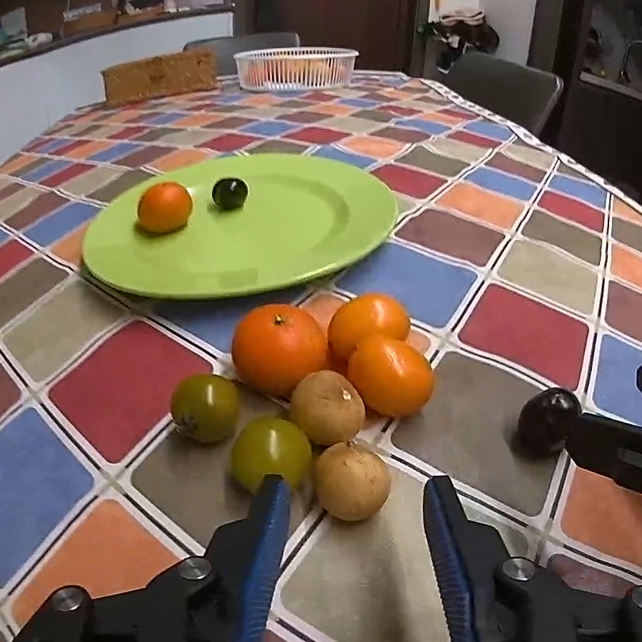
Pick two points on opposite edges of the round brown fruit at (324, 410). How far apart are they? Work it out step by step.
Real size: about 2.5 cm
Endpoints: (303, 431), (352, 385)
Apparent size = sqrt((352 - 303)^2 + (431 - 385)^2) = 67 px
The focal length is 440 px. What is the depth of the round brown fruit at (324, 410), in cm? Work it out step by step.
Distance = focal length * real size / apparent size = 440 * 2.5 / 67 = 16.4 cm
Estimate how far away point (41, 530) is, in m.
0.134
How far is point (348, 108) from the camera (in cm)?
60.5
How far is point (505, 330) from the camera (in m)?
0.231
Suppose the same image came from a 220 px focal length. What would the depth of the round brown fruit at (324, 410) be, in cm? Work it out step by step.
Distance = focal length * real size / apparent size = 220 * 2.5 / 67 = 8.2 cm
